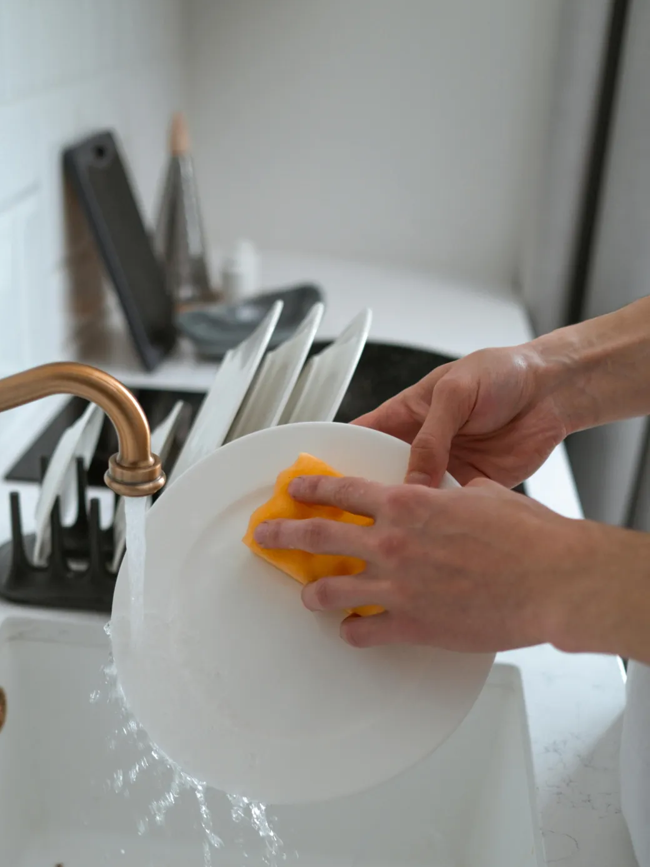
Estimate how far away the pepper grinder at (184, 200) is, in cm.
180.2
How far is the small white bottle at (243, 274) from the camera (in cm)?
181.5
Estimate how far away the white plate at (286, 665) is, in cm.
76.5
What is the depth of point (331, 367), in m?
0.924
